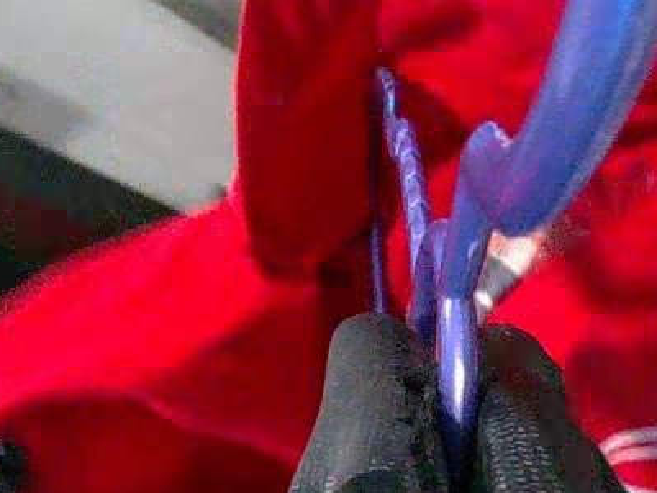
Question: Estimate, in the real 3D scene, the distance from pixel x=516, y=351 to pixel x=507, y=174. Use a full sentence.
Answer: Pixel x=516, y=351 and pixel x=507, y=174 sit about 2.6 cm from each other.

Question: the depth at pixel x=27, y=377? Use a full sentence.
Answer: The distance between the camera and pixel x=27, y=377 comes out to 17.4 cm.

Question: What is the depth value of pixel x=629, y=328? Use a full sentence.
Answer: From the lens, pixel x=629, y=328 is about 17.9 cm away.

Question: What depth would a depth sensor at the camera report for pixel x=507, y=174? Use a full sentence.
Answer: The camera is separated from pixel x=507, y=174 by 5.9 cm.

Question: depth of pixel x=595, y=290
Use a full sentence.
Answer: The depth at pixel x=595, y=290 is 19.2 cm.

Question: Between pixel x=516, y=351 and pixel x=556, y=120, which is nearer the lens? Use a full sentence.
Answer: Pixel x=556, y=120 and pixel x=516, y=351 differ in depth, and the closer of them is pixel x=556, y=120.

Question: For this image, determine the depth of pixel x=64, y=469. Use a full sentence.
Answer: The estimated depth of pixel x=64, y=469 from the camera is 18.5 cm.

Question: Find the distance between pixel x=595, y=290 and pixel x=64, y=469. Use a full sentence.
Answer: The distance of pixel x=595, y=290 from pixel x=64, y=469 is about 16.0 cm.

